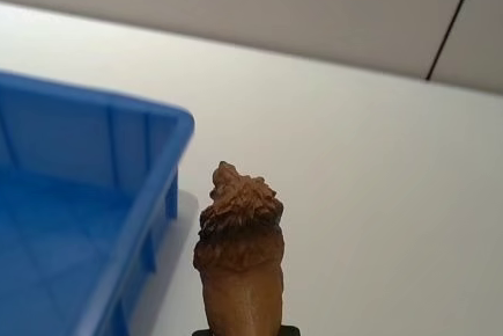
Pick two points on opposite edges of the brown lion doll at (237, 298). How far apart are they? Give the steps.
Real span ~ 2.8 cm
Edges: (204, 298), (282, 298)
Apparent span = 282 - 204 = 78 px
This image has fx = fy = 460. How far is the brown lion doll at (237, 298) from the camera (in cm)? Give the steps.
Distance = focal length * real span / apparent span = 460 * 2.8 / 78 = 16.5 cm
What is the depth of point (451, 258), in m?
0.314
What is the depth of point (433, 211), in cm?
34.3
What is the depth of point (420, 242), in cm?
32.1
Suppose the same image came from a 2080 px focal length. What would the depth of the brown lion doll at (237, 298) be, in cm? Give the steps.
Distance = focal length * real span / apparent span = 2080 * 2.8 / 78 = 74.7 cm
